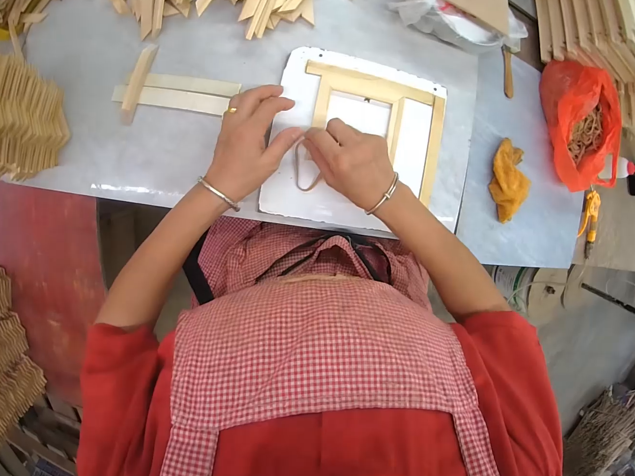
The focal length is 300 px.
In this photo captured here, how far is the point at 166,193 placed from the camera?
0.347 m

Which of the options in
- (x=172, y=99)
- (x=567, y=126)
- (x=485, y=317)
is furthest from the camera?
(x=567, y=126)

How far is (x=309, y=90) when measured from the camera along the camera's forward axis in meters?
0.333

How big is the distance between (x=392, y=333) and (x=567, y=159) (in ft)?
1.531

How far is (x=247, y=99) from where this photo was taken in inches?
11.32

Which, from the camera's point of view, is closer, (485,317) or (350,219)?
(485,317)

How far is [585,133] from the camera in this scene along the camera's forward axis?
1.281 feet

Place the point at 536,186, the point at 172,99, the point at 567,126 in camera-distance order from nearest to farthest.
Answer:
the point at 172,99
the point at 567,126
the point at 536,186

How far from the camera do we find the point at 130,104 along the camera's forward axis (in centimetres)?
29.3

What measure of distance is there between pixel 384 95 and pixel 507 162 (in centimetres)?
22.7

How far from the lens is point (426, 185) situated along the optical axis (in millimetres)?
391

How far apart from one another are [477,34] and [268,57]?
30.1cm

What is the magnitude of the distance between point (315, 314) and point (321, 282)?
0.143 ft

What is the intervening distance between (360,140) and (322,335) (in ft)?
0.638

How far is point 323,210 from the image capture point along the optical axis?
0.377m

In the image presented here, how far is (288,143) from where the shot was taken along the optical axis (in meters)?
0.307

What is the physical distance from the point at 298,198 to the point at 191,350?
0.753ft

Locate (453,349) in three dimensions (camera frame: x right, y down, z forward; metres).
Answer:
(0.117, 0.099, 0.227)

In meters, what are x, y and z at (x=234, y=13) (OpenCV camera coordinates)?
(-0.112, -0.289, 0.292)

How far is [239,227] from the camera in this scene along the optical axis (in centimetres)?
41.4

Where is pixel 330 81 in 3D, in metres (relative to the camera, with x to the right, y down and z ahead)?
(0.015, -0.196, 0.335)

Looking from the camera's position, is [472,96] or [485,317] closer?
[485,317]
